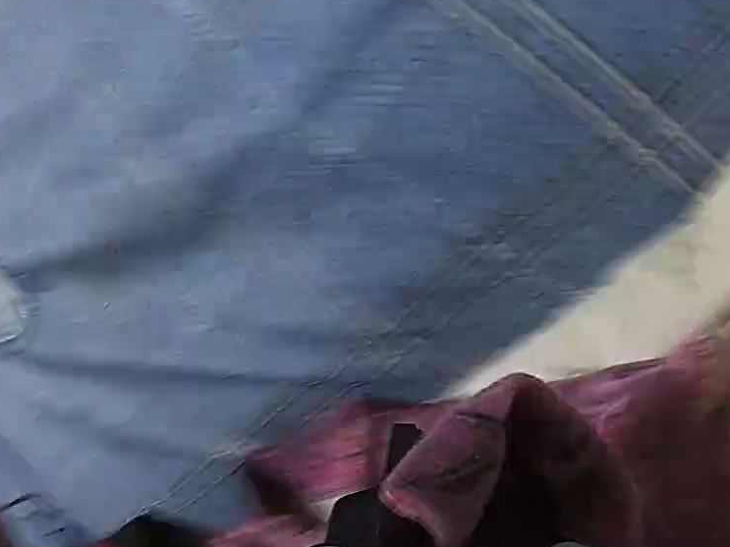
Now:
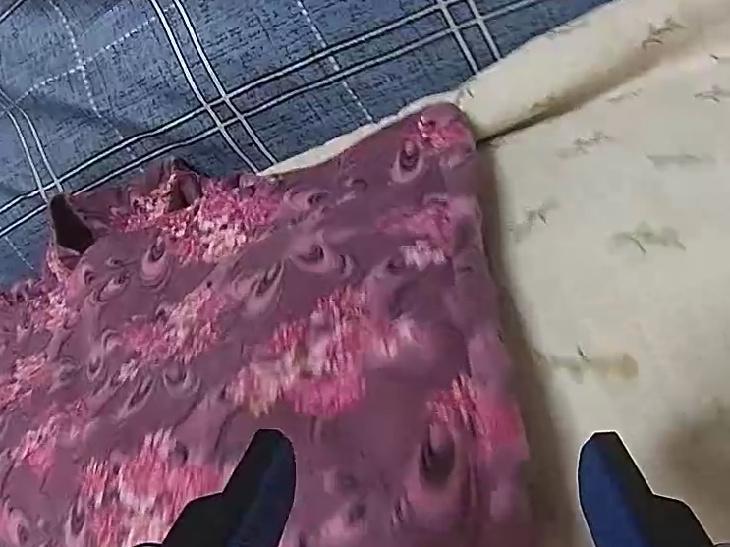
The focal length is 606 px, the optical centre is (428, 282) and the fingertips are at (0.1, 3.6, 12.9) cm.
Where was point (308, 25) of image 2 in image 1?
[447, 215]
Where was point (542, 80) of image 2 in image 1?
out of view
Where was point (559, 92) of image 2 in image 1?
out of view
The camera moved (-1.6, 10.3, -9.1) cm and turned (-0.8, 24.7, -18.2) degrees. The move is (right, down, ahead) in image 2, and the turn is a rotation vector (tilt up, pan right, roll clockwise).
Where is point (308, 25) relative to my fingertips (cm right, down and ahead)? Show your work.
Same point in image 1: (447, 215)
Lens distortion: too large to triangulate
Depth ≈ 31.5 cm
Right of the camera ≈ -6.8 cm
Down from the camera ≈ -14.5 cm
Offset = (right, down, depth) − fingertips = (-6.8, -14.5, 31.5) − (0.1, 3.6, 12.9) = (-6.9, -18.1, 18.6) cm
Between the fingers? no
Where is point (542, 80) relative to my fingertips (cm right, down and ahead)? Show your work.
Same point in image 1: out of view, so can't triangulate
Depth ≈ 30.0 cm
Right of the camera ≈ 6.0 cm
Down from the camera ≈ -10.6 cm
Offset = (right, down, depth) − fingertips = (6.0, -10.6, 30.0) − (0.1, 3.6, 12.9) = (5.9, -14.2, 17.1) cm
Between the fingers? no
